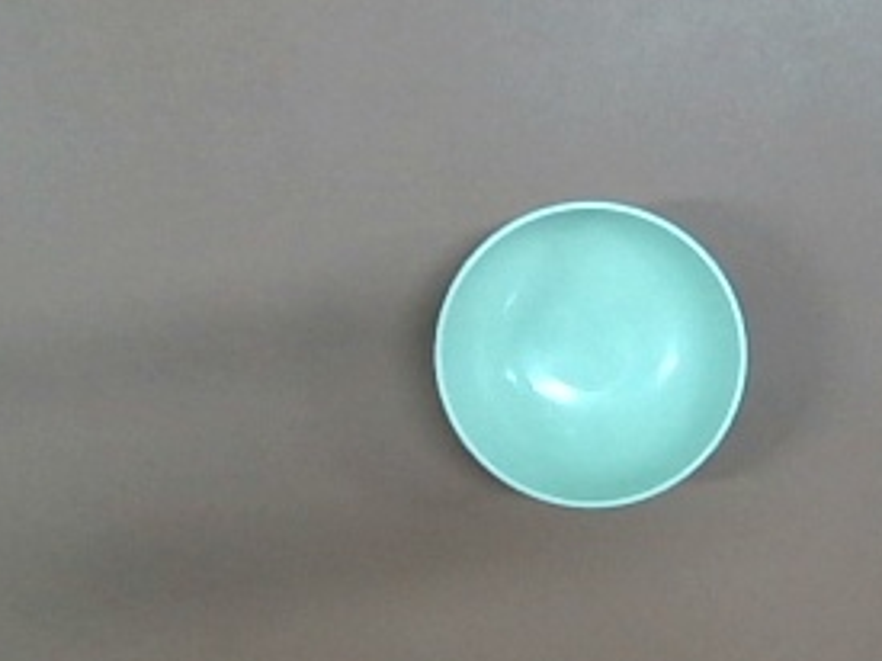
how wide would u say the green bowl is 13.8 centimetres
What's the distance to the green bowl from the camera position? 57.6 centimetres
